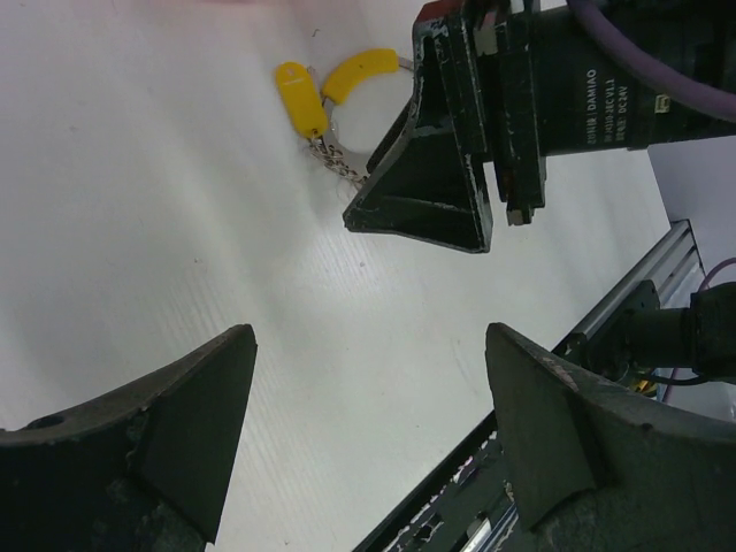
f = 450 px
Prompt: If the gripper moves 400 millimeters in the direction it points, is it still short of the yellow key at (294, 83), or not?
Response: nope

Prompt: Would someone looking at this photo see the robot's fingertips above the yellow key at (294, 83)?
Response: nope

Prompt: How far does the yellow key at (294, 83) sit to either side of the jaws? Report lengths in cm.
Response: left by 4.6 centimeters

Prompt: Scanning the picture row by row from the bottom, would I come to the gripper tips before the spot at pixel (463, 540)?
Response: nope

